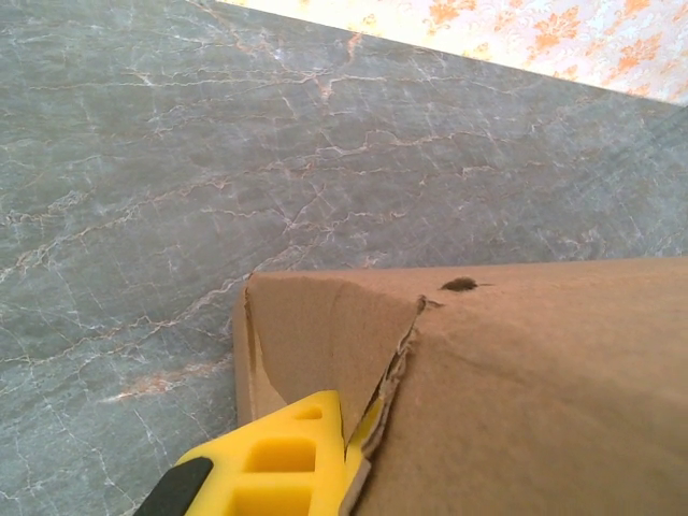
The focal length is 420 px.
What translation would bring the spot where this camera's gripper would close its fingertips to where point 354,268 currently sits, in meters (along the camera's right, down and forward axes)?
(0.009, -0.028, 0.195)

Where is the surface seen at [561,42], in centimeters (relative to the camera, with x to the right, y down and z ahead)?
(26.0, -25.3, 48.9)

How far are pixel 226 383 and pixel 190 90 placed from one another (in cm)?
20.8

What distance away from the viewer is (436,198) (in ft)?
1.131

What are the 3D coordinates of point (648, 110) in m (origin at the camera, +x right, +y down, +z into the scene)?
(0.408, -0.196, 0.550)

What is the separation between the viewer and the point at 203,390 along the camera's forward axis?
22.4 cm

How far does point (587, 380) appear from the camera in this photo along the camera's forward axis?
48 mm

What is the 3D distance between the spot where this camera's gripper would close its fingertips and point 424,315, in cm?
3.7

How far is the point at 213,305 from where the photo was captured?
24.4cm

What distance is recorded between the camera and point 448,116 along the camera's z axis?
0.395 metres

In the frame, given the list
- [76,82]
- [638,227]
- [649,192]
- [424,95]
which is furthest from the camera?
[649,192]

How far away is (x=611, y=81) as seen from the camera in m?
0.560

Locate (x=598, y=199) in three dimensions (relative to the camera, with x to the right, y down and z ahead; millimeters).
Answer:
(262, -60, 424)

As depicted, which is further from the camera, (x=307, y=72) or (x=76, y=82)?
(x=307, y=72)

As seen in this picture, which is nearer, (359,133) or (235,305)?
(235,305)

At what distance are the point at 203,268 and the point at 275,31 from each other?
0.230 metres

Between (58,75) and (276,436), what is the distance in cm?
30.2

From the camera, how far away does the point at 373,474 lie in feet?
0.198

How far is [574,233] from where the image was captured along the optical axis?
0.388 metres

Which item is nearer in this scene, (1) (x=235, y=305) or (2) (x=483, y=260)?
(1) (x=235, y=305)

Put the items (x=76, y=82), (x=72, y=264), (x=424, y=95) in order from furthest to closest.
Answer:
(x=424, y=95), (x=76, y=82), (x=72, y=264)

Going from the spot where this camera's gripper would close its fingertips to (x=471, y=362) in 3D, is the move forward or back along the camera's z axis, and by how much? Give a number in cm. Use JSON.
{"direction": "back", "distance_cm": 3.5}

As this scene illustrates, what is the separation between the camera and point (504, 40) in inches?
18.58

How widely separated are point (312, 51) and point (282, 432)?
1.189ft

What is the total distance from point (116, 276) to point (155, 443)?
9.1 cm

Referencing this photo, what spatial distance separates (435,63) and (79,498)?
0.440 meters

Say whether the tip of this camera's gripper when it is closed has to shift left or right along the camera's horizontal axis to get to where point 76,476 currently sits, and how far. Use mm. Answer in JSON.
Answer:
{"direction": "left", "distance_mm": 120}
